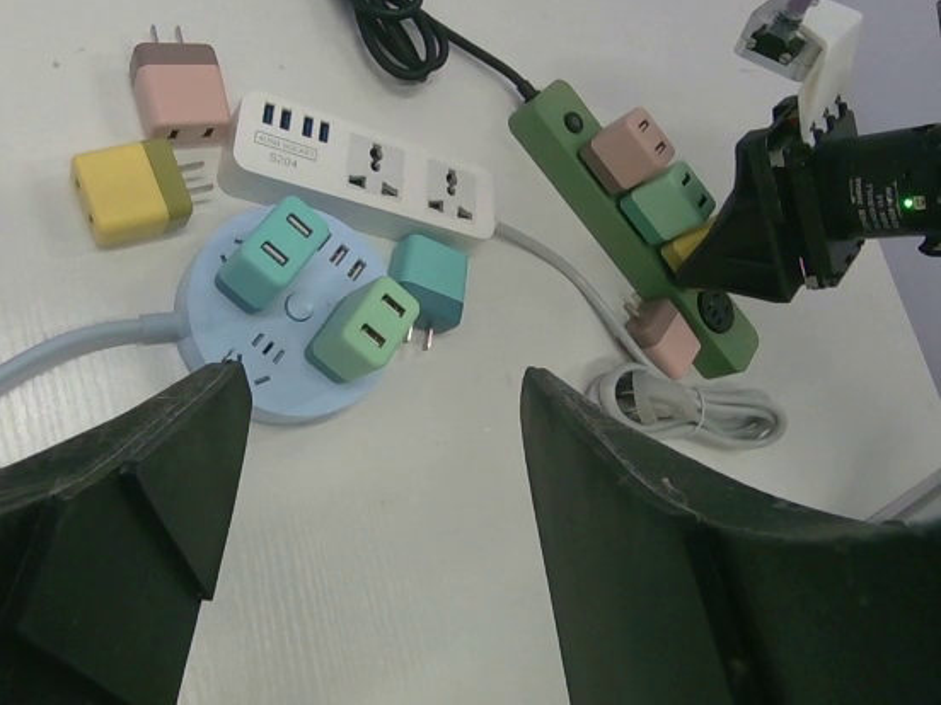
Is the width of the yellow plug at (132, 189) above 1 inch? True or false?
True.
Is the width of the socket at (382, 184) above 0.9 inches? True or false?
True.
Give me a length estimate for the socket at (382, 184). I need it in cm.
15.5
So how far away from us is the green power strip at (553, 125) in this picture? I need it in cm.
44.7
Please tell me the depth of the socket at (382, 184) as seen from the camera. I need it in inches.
14.4
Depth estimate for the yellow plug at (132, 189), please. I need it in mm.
304
